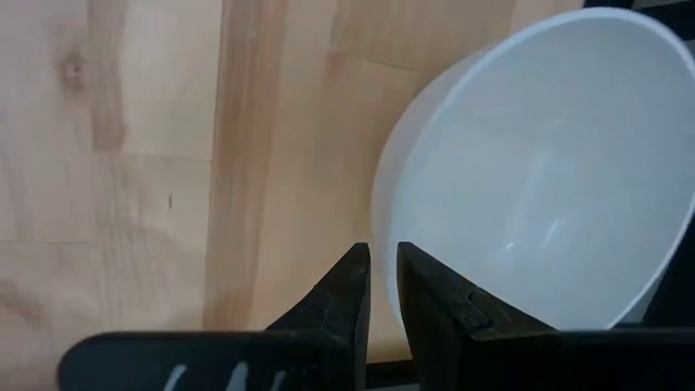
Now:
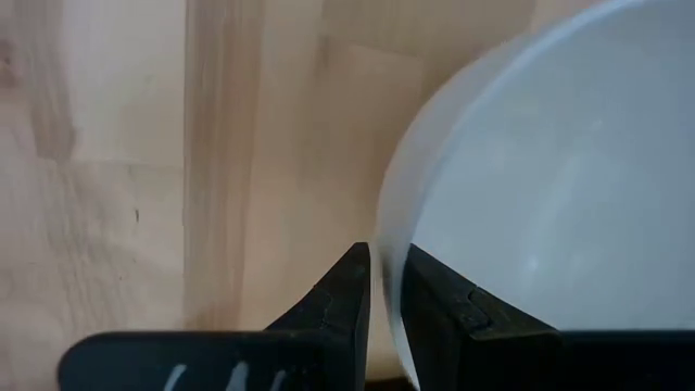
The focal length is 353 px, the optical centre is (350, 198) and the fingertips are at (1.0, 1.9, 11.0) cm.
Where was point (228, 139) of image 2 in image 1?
[250, 138]
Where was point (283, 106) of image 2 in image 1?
[298, 112]
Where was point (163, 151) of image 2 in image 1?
[196, 146]
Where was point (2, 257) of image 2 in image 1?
[56, 235]
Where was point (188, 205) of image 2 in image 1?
[214, 194]
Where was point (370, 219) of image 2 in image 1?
[367, 214]
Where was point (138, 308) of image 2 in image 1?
[165, 287]
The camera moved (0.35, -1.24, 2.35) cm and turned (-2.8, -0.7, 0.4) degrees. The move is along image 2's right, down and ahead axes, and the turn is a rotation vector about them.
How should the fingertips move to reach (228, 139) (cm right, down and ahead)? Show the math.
Match in image 1: (250, 138)
Lens distortion: small
Without the rotation = (250, 138) rotated by (2.8, 0.7, -0.4) degrees = (253, 121)
Parallax in x = 253 - 228 = 25 px
Pixels from centre = 253 - 350 = -97 px
Depth = (focal length × move right - pixels from centre × move ahead) / parallax = (353 × 0.35 - (-97) × 2.35) / 25 = (123.55 - (-227.95)) / 25 = 351.5 / 25 = 14.1 cm
Right of the camera = (x - centre x) × depth / focal length = (228 - 350) × 14.1 / 353 = -4.9 cm
Down from the camera = (y - centre y) × depth / focal length = (139 - 198) × 14.1 / 353 = -2.4 cm
Offset = (right, down, depth) - fingertips = (-4.9, -2.4, 14.1) - (1.0, 1.9, 11.0) = (-5.9, -4.3, 3.1) cm
If I closed now, would that point be between the fingertips? no
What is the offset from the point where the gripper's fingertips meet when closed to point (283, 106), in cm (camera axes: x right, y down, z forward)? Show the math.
Match in image 1: (298, 112)
Lens distortion: small
Without the rotation = (298, 112) rotated by (2.8, 0.7, -0.4) degrees = (301, 94)
Parallax in x = 301 - 283 = 18 px
Pixels from centre = 301 - 350 = -49 px
Depth = (focal length × move right - pixels from centre × move ahead) / parallax = (353 × 0.35 - (-49) × 2.35) / 18 = (123.55 - (-115.15)) / 18 = 238.7 / 18 = 13.3 cm
Right of the camera = (x - centre x) × depth / focal length = (283 - 350) × 13.3 / 353 = -2.5 cm
Down from the camera = (y - centre y) × depth / focal length = (106 - 198) × 13.3 / 353 = -3.5 cm
Offset = (right, down, depth) - fingertips = (-2.5, -3.5, 13.3) - (1.0, 1.9, 11.0) = (-3.5, -5.4, 2.3) cm
If I closed now, would that point be between the fingertips? no
